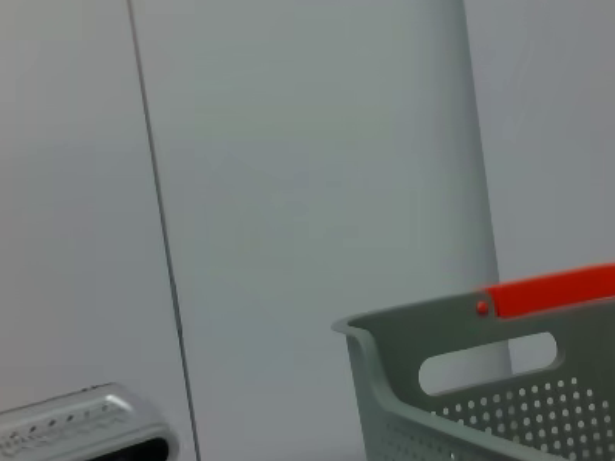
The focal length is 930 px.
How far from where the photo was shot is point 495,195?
3.152ft

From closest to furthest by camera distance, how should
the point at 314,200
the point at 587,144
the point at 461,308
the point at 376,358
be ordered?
the point at 376,358, the point at 461,308, the point at 587,144, the point at 314,200

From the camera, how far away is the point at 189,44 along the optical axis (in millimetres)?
870

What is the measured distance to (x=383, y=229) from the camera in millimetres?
952

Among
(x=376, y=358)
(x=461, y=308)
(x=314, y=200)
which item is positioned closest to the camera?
(x=376, y=358)

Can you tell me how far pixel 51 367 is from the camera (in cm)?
83.3

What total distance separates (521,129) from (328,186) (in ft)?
0.637

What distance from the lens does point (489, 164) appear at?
960 millimetres

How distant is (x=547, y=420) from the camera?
64.8 centimetres

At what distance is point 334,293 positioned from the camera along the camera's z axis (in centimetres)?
93.4

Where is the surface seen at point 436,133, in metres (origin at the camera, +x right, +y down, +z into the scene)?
(0.134, -0.100, 0.970)

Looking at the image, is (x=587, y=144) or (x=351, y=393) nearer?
(x=587, y=144)

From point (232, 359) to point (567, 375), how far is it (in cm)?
35.0

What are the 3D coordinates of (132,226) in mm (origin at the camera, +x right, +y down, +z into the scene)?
(-161, -4, 858)

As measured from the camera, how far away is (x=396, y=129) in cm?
95.3

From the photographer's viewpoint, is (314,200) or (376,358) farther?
(314,200)

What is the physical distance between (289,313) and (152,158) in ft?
0.661

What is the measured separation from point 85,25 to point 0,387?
1.070 ft

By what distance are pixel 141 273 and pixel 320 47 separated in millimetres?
281

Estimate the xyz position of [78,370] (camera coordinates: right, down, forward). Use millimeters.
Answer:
(-205, 125, 841)

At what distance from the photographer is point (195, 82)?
874 mm

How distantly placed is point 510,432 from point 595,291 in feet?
0.380

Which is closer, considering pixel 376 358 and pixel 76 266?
pixel 376 358
